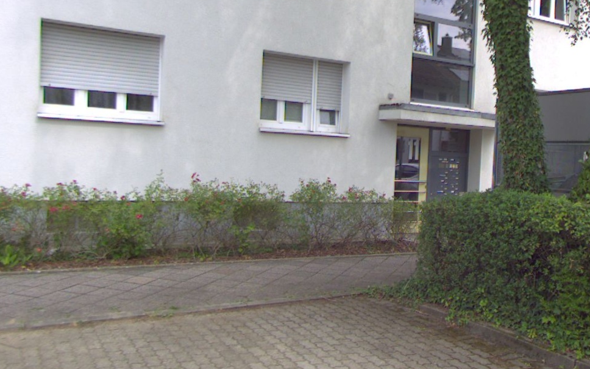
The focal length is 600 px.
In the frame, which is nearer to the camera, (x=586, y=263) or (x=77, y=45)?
(x=586, y=263)

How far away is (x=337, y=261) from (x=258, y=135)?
279 cm

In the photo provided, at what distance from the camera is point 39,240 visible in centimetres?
815

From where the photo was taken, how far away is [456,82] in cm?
1259

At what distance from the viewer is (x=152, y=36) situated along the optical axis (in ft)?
31.6

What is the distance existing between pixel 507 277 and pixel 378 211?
4.12 metres

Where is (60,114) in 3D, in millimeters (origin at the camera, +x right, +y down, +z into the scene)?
(-3473, -1003, 9282)

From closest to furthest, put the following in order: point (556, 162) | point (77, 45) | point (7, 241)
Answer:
point (556, 162) → point (7, 241) → point (77, 45)

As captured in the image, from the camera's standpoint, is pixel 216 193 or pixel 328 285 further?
pixel 216 193

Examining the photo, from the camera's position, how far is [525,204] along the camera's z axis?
518 cm

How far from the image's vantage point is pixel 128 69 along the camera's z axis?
9.62m

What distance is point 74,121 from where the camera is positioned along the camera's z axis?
9.07m

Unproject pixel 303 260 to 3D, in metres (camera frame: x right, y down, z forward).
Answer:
(0.13, 1.03, 8.60)

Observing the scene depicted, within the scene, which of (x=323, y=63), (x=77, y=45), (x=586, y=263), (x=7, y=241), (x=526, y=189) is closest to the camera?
(x=586, y=263)

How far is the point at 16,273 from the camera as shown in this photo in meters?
7.23

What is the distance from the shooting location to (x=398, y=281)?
6.82 meters

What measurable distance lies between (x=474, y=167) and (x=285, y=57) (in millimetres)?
4770

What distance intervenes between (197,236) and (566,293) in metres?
5.38

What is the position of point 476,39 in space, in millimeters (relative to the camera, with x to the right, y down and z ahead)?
(1921, -1468, 6168)

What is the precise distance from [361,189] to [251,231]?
7.48 feet

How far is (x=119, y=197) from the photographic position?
8.64 meters

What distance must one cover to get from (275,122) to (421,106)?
10.0 feet

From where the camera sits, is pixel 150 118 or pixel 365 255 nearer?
pixel 365 255
